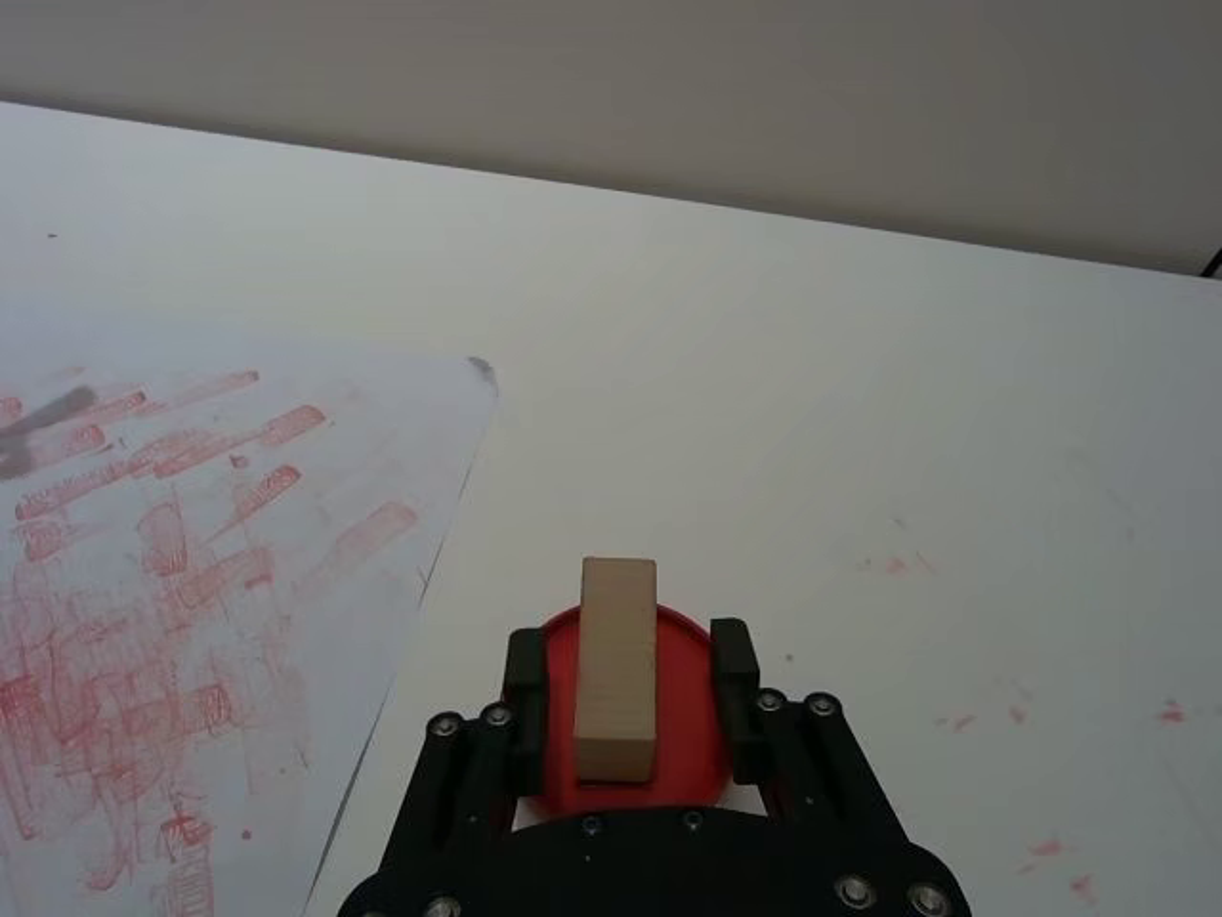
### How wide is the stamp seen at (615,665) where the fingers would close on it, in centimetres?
1.6 cm

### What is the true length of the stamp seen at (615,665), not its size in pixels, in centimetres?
4.7 cm

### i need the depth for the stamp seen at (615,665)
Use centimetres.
15.8 cm

